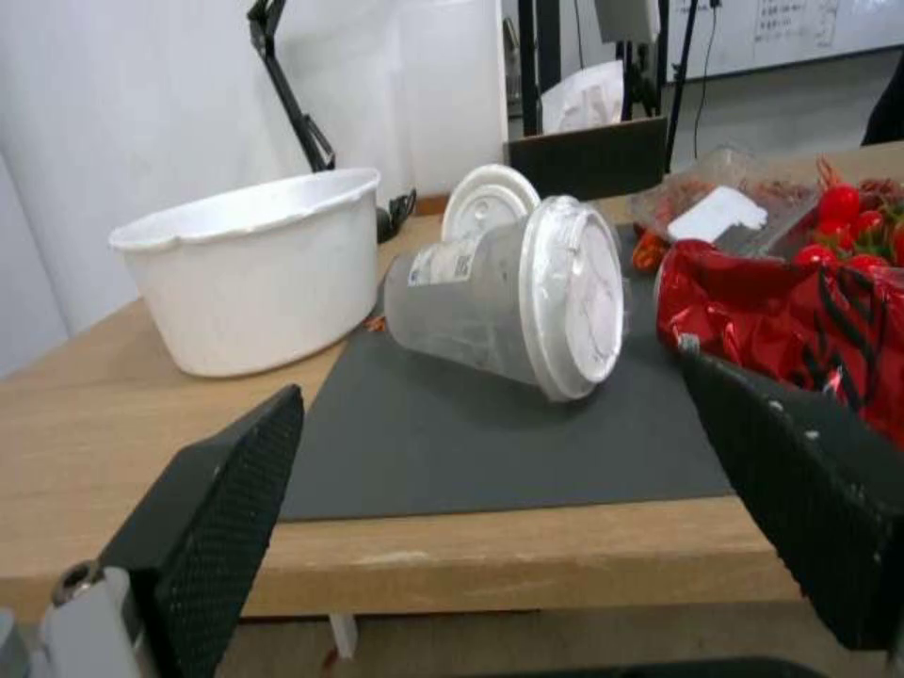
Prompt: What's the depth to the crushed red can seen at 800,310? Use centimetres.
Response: 21.6

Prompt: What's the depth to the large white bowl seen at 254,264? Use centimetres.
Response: 32.0

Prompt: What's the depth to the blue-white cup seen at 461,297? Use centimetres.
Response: 26.7

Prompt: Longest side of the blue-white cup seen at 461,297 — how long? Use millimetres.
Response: 129

